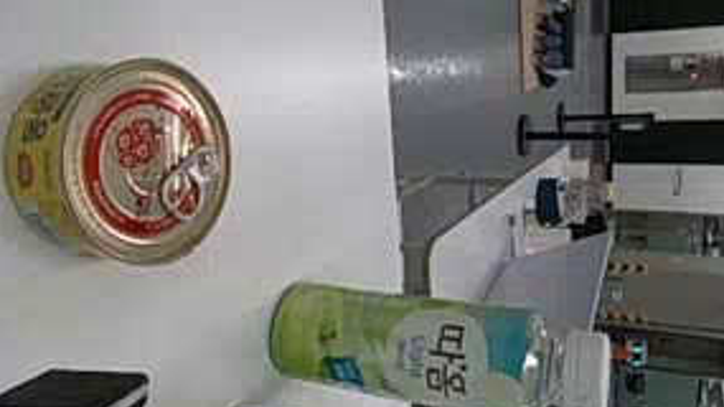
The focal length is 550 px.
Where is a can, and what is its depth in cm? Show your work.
Location: (115, 141)
Endpoints: (118, 64), (118, 258)
Span in pixels = 258 - 64 = 194 px
True span ~ 6.8 cm
Distance from the camera = focal length * true span / span in pixels = 550 * 6.8 / 194 = 19.3 cm
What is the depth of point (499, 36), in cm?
382.4
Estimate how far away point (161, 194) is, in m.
0.207
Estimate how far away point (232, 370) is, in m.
0.286
